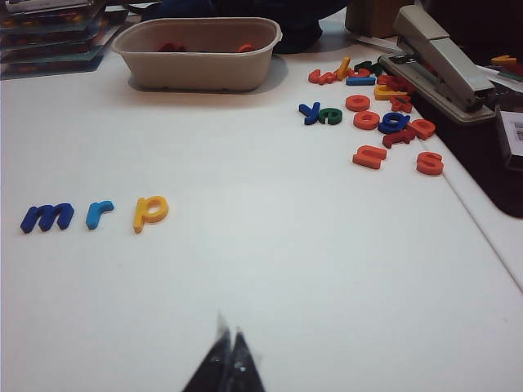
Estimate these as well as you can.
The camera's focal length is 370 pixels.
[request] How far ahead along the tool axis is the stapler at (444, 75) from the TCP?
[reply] I'd say 30.5 centimeters.
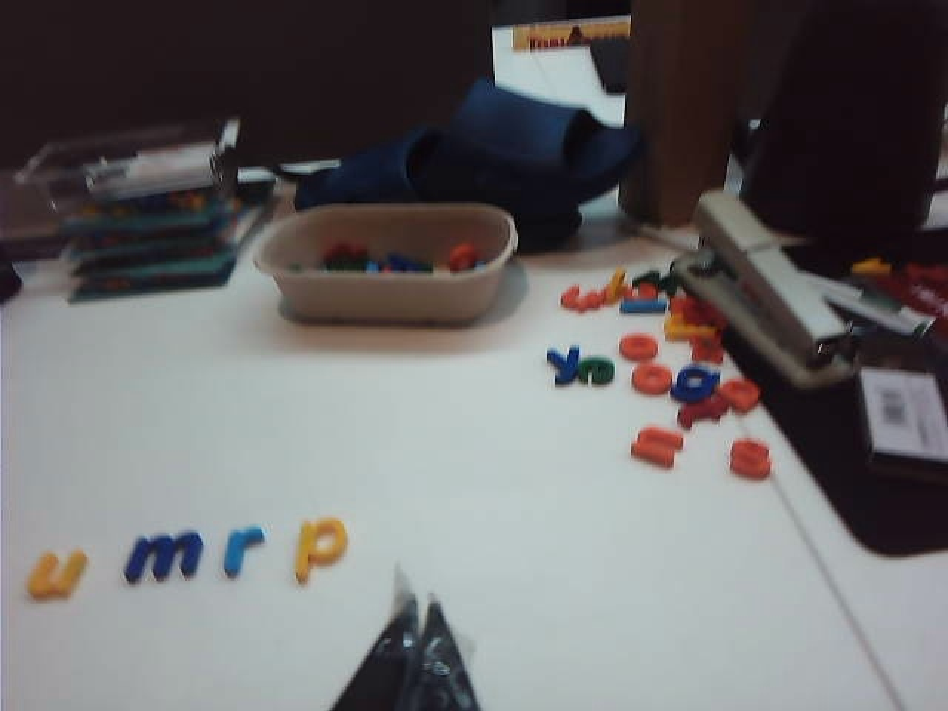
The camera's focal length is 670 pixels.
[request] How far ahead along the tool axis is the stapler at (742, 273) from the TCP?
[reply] I'd say 34.1 centimeters.
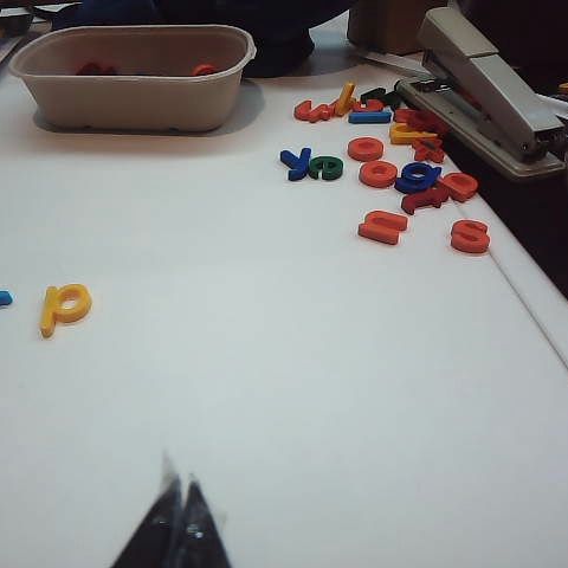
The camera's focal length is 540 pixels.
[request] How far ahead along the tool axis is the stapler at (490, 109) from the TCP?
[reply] I'd say 30.5 centimeters.
